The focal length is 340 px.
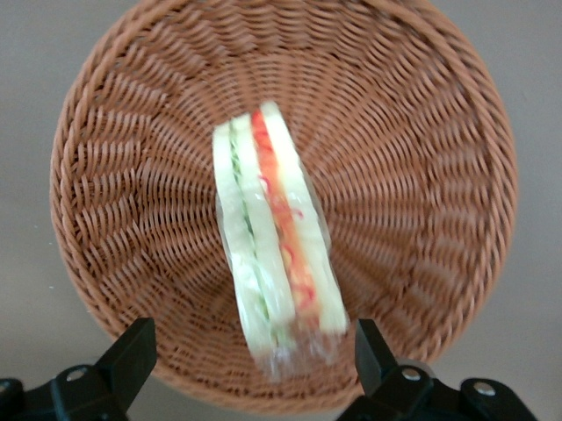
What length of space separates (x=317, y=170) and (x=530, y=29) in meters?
0.182

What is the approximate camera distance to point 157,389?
300mm

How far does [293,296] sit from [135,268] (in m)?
0.141

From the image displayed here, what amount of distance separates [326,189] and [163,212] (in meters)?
0.124

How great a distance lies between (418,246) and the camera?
0.260 metres

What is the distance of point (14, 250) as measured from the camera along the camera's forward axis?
0.908 ft

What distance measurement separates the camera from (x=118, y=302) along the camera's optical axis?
0.237 m

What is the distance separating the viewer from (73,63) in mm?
249

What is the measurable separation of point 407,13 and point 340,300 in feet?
0.534

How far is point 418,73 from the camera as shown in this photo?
8.49 inches

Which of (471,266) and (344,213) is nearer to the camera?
(471,266)

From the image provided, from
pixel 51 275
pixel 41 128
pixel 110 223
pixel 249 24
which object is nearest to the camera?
pixel 249 24

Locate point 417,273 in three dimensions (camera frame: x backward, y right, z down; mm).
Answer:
(-257, 102, 44)

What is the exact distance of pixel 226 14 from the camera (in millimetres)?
208

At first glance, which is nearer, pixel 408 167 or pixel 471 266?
pixel 471 266

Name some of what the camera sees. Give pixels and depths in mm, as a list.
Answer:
- sandwich (271, 255): 168 mm
- basket (133, 176): 247 mm

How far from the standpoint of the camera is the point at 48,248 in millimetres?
277

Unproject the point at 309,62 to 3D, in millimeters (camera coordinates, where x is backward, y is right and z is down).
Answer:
(-237, 18, -107)
